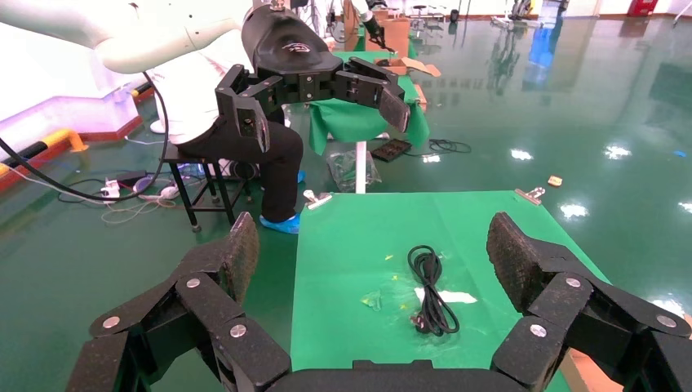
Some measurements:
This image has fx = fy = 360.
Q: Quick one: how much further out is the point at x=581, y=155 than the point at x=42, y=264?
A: 0.92 meters
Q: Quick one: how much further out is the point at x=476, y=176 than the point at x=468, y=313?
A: 1.52 meters
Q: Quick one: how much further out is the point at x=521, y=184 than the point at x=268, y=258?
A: 0.58 meters
